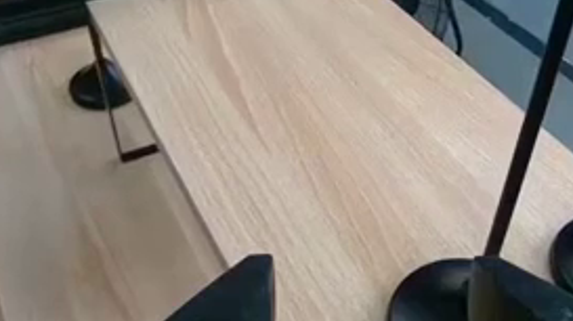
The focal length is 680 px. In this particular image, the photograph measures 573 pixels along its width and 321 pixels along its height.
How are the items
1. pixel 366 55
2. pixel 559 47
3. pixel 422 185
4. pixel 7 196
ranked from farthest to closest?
pixel 7 196 → pixel 366 55 → pixel 422 185 → pixel 559 47

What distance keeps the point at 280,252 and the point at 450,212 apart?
88mm

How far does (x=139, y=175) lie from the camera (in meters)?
0.579

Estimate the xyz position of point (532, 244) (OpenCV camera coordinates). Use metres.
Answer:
(0.118, 0.040, 0.321)

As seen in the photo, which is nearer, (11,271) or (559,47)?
(559,47)

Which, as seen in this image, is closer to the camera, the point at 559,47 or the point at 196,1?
the point at 559,47

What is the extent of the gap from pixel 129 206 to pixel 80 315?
10.5cm

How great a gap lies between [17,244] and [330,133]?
0.278 meters

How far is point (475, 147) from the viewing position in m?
0.373

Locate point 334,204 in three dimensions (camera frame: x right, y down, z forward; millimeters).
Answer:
(25, 22, 343)

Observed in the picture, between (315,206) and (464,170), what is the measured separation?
84mm

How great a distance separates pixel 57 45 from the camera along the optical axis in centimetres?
72.9

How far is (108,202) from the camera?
1.824 feet

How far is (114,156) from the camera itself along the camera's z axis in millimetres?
597

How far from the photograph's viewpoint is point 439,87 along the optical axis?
0.415 m

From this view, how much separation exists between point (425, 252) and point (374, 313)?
4.3 centimetres

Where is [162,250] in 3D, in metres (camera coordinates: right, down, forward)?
(-0.092, 0.068, 0.518)

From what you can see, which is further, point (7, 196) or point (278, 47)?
point (7, 196)

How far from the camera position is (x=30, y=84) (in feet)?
2.214

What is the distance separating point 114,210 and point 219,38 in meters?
0.176

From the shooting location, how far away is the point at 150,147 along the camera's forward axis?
0.603 m

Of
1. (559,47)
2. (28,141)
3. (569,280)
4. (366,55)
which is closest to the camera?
(559,47)

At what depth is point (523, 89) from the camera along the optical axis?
2.101m
